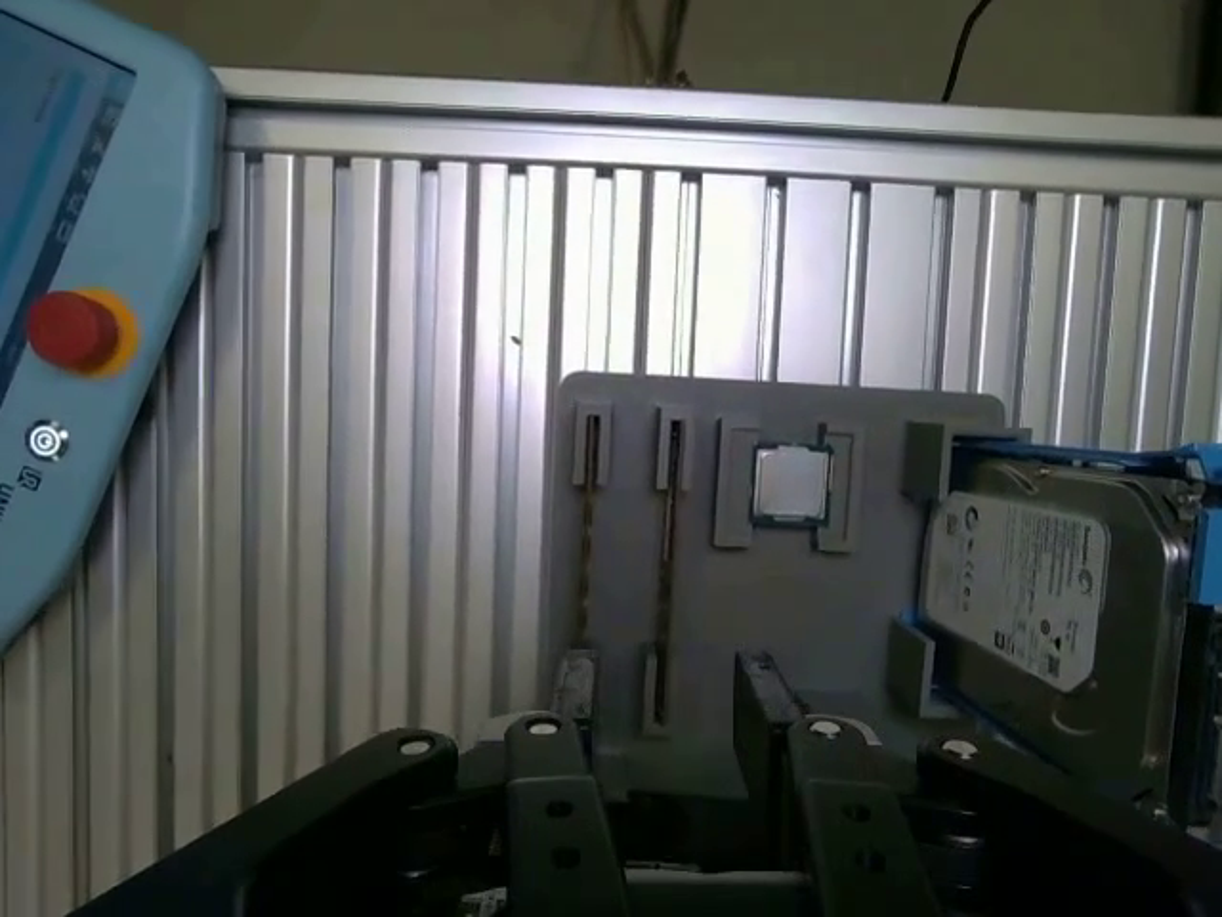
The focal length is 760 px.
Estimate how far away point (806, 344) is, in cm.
35.1
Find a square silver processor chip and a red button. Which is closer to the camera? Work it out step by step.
Square silver processor chip: at (793, 484), depth ≈ 33.6 cm
Red button: at (77, 331), depth ≈ 29.5 cm
Comparison: 29.5 < 33.6
Closer: red button
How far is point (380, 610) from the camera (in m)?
0.36
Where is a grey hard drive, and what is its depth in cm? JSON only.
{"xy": [1041, 595], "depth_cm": 25.8}
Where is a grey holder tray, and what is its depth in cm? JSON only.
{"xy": [879, 633], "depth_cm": 35.3}
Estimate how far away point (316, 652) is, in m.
0.36
